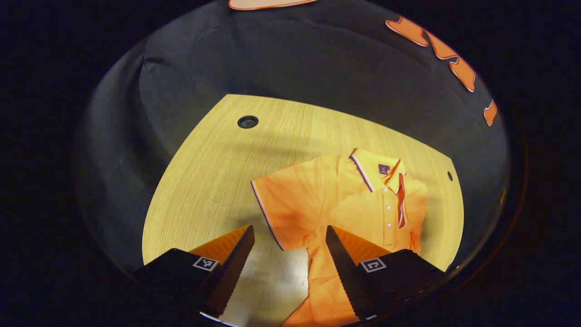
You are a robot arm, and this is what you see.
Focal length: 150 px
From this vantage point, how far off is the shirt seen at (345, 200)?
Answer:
26.5 cm.
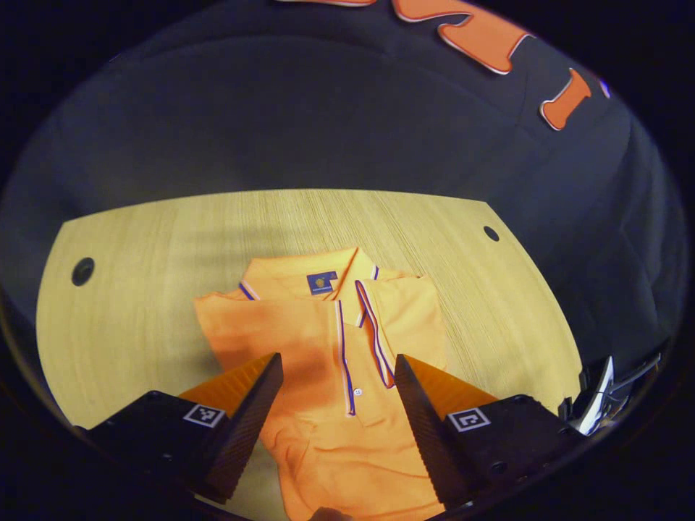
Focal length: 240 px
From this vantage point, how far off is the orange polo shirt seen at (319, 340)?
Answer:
25.1 cm.
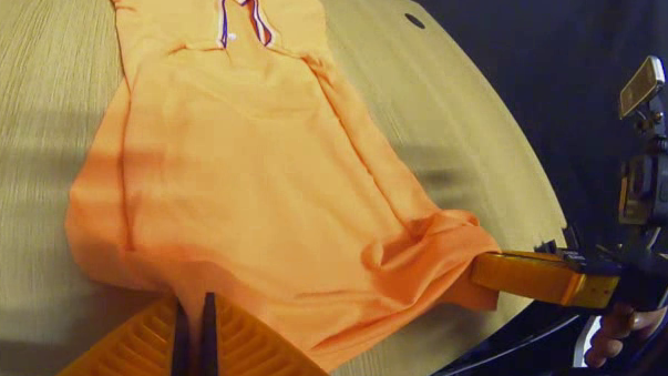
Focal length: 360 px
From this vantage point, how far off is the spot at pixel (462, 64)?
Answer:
67.2 cm.
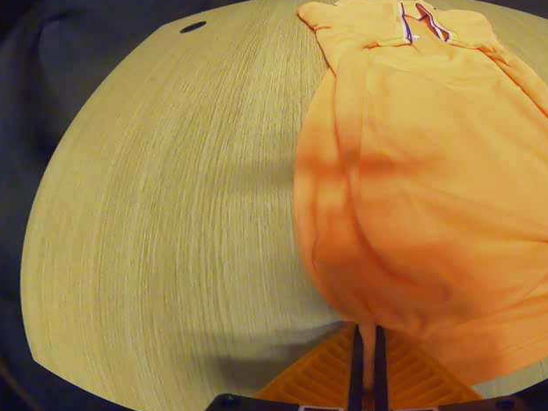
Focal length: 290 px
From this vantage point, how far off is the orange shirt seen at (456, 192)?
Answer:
14.9 cm.
